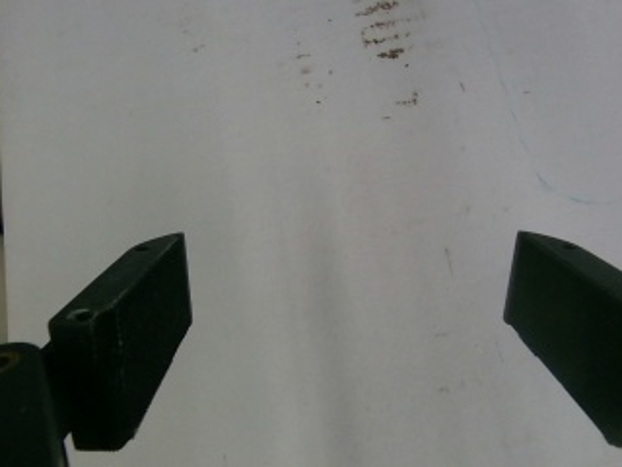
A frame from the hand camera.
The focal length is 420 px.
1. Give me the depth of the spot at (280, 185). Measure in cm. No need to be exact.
24 centimetres
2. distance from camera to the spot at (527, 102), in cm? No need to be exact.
25 centimetres
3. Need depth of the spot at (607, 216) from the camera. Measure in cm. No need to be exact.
24 centimetres
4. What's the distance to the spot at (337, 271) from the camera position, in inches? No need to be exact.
9 inches
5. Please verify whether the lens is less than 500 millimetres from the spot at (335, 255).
yes
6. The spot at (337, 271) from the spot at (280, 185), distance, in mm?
58 millimetres
